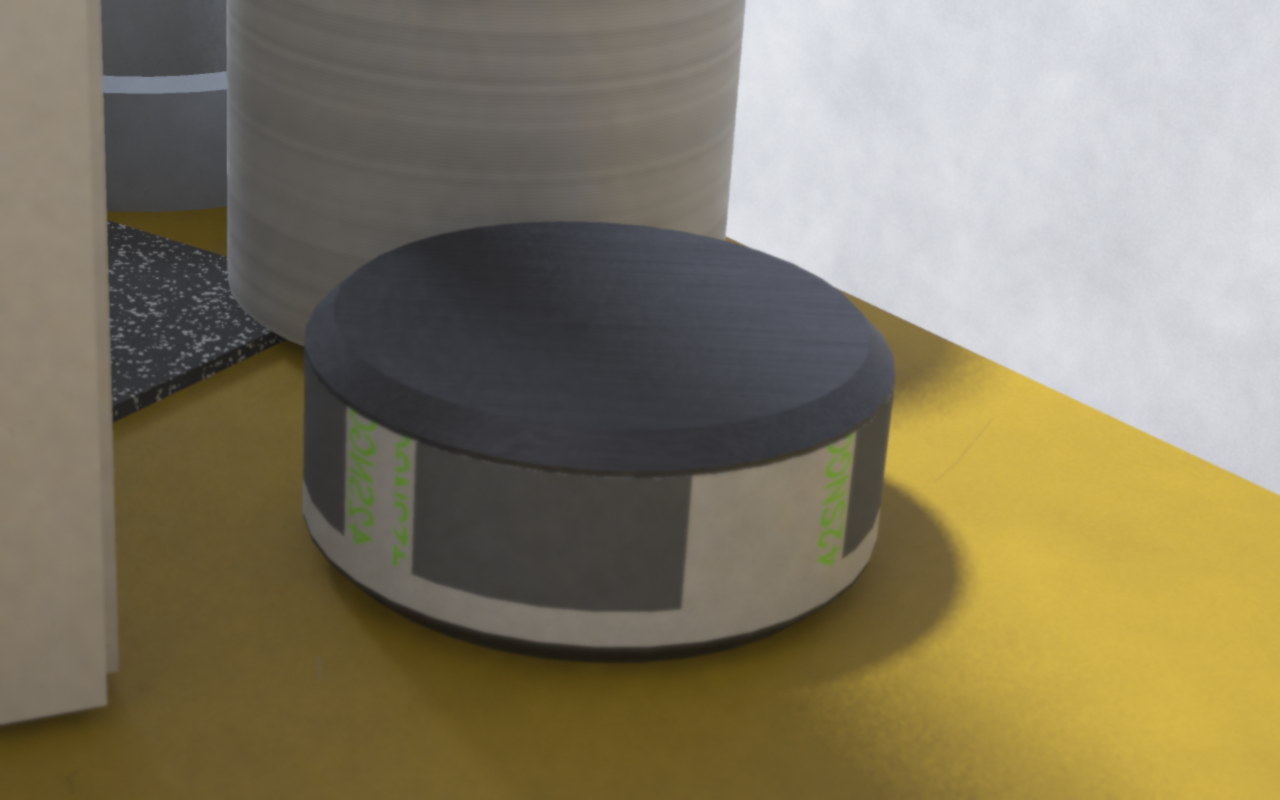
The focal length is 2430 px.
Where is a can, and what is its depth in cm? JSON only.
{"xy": [594, 439], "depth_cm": 31.3}
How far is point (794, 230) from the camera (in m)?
0.894
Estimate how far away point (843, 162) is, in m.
0.866
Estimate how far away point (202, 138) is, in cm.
47.1
